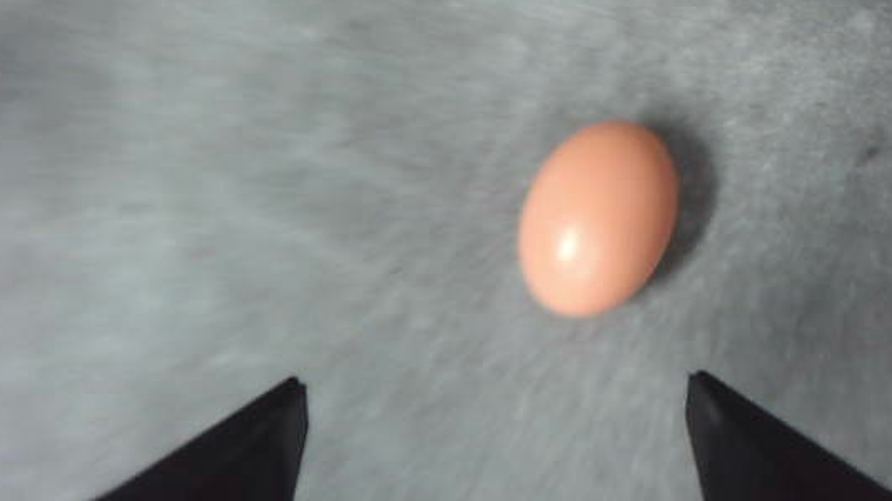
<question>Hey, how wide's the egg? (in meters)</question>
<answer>About 0.043 m, judging by the image.</answer>
